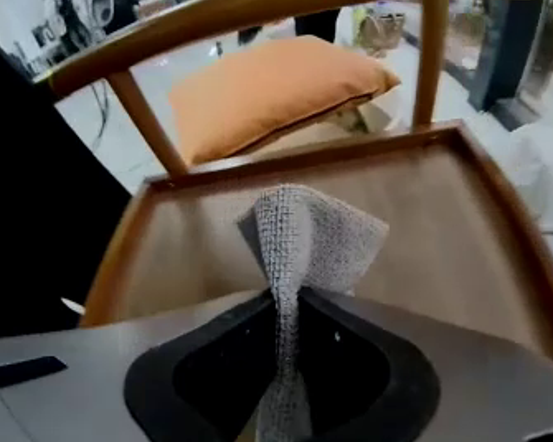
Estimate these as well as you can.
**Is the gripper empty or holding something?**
Holding something

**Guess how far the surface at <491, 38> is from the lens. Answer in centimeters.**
Maybe 40.4 cm.

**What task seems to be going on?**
Wiping or handling a chair with a cloth

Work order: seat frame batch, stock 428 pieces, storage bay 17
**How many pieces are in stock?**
There are 428 pieces in stock.

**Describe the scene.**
A black gripper holds a piece of grey textured fabric over a tan seat with a wooden frame. An orange cushion lies beyond the wooden backrest. The background is a cluttered room with a pale floor.

